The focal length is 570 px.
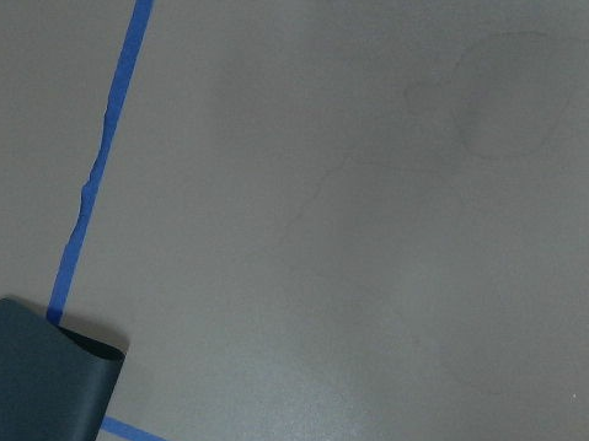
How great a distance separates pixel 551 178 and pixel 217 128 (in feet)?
0.61

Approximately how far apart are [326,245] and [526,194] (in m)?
0.11

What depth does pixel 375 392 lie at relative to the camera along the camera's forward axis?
33.9 cm

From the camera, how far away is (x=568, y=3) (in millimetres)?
291

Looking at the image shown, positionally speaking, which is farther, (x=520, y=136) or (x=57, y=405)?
(x=57, y=405)

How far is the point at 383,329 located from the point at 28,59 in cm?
26.1

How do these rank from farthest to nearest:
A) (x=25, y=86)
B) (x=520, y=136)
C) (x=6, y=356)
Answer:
1. (x=6, y=356)
2. (x=25, y=86)
3. (x=520, y=136)

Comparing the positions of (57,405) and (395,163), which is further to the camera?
(57,405)

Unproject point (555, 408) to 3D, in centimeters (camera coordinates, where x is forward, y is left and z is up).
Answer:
(32.8, -14.9, -10.8)

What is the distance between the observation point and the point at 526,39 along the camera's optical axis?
29.7 cm

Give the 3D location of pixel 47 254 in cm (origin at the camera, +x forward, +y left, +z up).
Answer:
(34.9, 15.3, -2.1)

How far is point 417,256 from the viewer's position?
12.70 inches

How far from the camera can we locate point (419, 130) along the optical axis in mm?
311

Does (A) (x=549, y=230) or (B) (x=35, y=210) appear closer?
(A) (x=549, y=230)

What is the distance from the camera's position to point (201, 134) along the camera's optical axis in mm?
325

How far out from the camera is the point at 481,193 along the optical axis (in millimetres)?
313

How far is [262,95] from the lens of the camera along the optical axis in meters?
0.32

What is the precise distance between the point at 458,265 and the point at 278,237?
103 millimetres

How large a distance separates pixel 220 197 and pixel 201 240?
0.094 ft

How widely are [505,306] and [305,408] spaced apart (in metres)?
0.13

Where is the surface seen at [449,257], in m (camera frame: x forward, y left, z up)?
(0.320, -0.087, -0.021)

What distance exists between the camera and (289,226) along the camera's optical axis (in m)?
0.33

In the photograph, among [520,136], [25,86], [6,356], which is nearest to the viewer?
[520,136]
